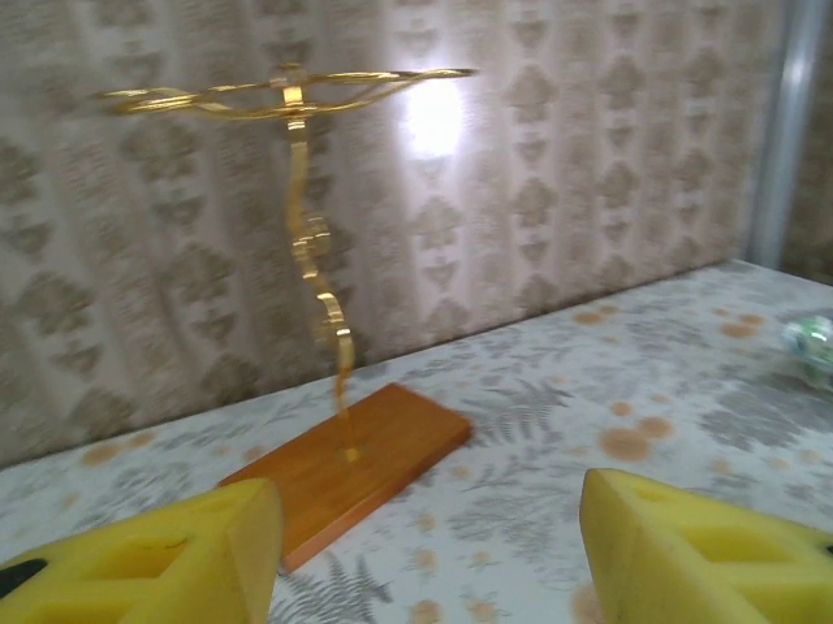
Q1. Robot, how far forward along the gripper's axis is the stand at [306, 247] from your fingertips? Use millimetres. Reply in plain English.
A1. For the fingertips to be even with the stand at [306, 247], the arm must advance 311 mm.

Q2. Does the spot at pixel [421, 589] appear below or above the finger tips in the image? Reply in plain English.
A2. The spot at pixel [421, 589] appears below the finger tips in the image.

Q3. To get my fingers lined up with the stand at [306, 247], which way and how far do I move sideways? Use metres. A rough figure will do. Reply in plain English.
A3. To line the gripper up with the stand at [306, 247], it needs to move 0.09 m left.

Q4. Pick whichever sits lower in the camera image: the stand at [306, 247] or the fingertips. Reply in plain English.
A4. In the camera image, the fingertips appear lower than the stand at [306, 247].

